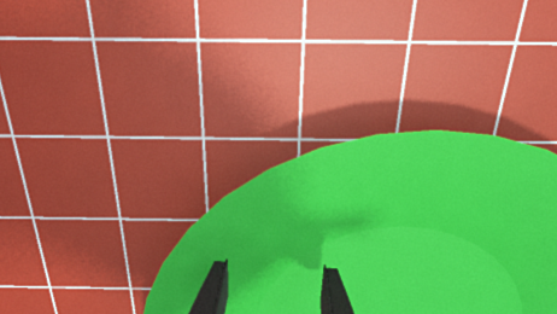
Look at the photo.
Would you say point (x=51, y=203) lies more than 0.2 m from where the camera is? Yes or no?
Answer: no
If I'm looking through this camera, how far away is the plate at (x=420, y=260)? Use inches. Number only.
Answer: 5.3
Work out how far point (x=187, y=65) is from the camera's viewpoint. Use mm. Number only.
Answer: 113
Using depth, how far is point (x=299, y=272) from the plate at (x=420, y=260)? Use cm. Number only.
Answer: 3.8
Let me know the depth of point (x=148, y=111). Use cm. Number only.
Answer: 11.8
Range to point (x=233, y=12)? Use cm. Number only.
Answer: 10.8
